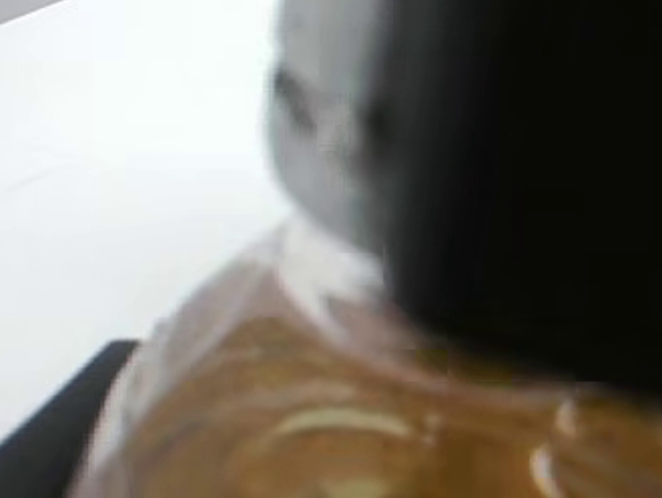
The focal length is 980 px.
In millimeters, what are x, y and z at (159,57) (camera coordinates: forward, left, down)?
(593, 104, -116)

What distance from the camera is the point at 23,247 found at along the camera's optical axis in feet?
1.343

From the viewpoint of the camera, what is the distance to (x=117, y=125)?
20.16 inches

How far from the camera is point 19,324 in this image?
36.8 cm

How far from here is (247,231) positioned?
1.428 feet

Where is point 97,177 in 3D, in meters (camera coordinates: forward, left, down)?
(0.463, 0.108, -0.033)

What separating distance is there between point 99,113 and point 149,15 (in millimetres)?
156

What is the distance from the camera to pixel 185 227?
0.432 m

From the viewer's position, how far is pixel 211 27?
0.644 meters

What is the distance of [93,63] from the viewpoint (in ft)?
1.889

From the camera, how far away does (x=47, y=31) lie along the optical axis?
2.010 feet

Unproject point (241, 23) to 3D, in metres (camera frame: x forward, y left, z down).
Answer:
(0.656, 0.061, -0.152)

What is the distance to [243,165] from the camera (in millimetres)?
484
